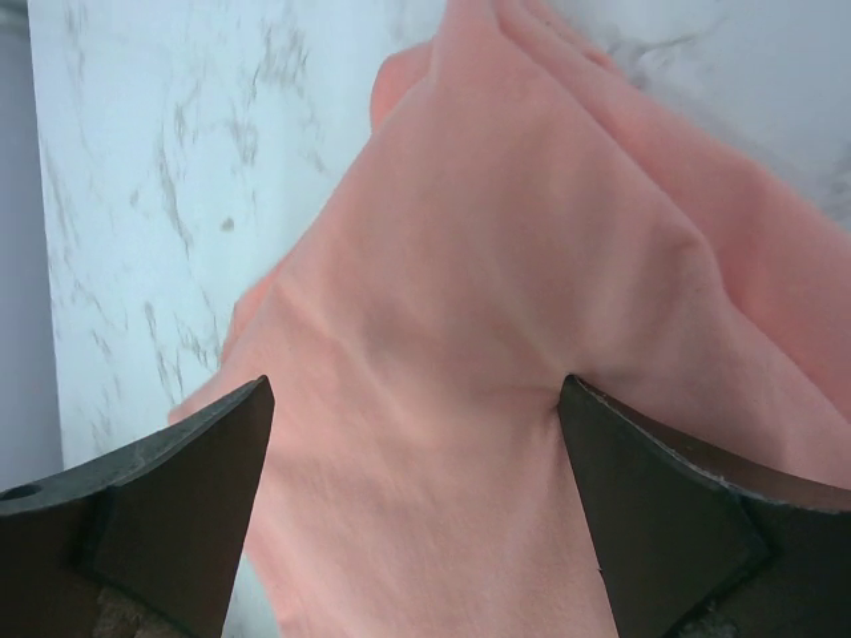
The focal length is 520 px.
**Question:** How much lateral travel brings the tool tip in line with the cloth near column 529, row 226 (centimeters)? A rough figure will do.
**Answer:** Centering the tool tip on the cloth calls for a sideways translation of 3 centimetres right.

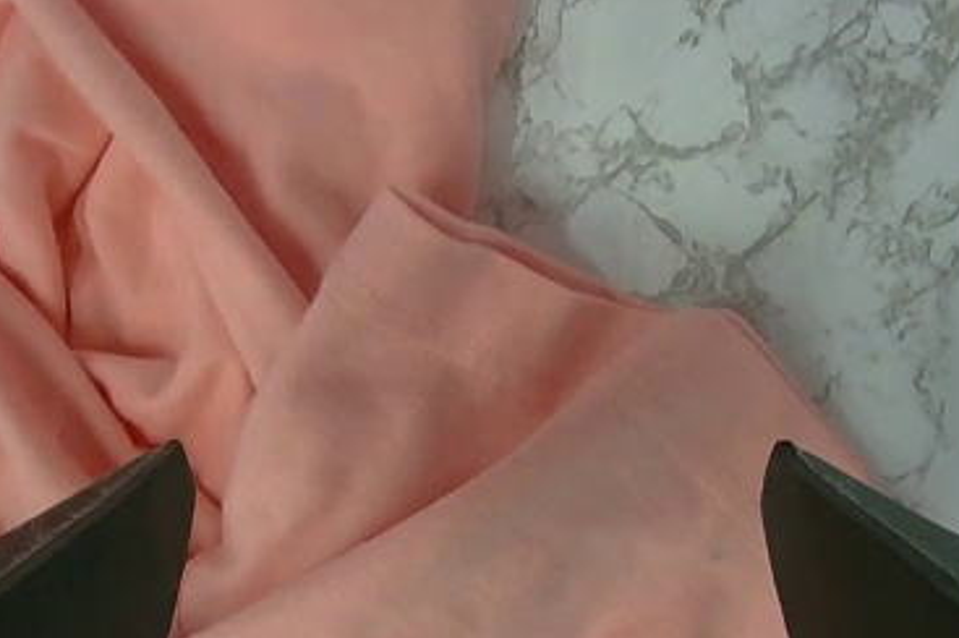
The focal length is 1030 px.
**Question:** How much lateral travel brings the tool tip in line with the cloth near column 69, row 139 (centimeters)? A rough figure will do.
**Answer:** Centering the tool tip on the cloth calls for a sideways translation of 9 centimetres left.

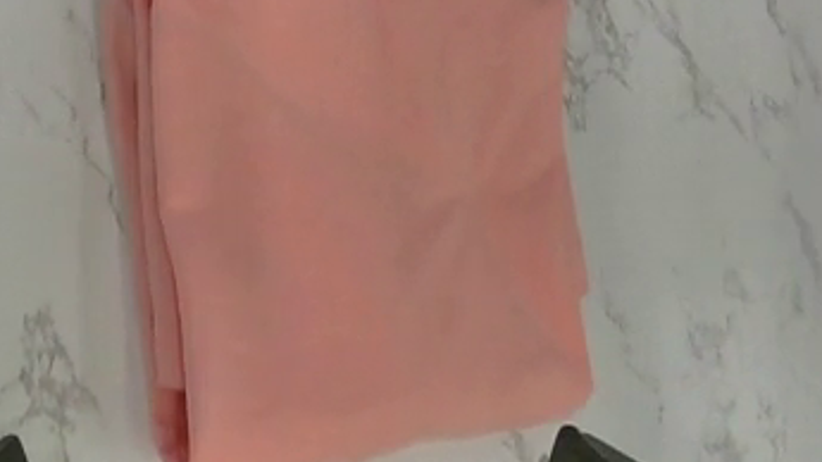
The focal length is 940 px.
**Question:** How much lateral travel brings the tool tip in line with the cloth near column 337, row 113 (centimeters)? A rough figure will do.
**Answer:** Centering the tool tip on the cloth calls for a sideways translation of 2 centimetres right.

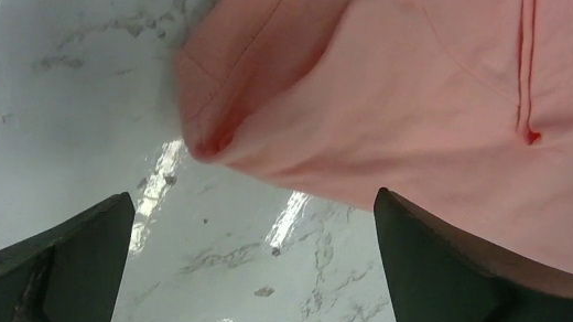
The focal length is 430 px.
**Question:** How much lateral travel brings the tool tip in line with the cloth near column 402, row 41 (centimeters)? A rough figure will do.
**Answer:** Centering the tool tip on the cloth near column 402, row 41 calls for a sideways translation of 7 centimetres right.

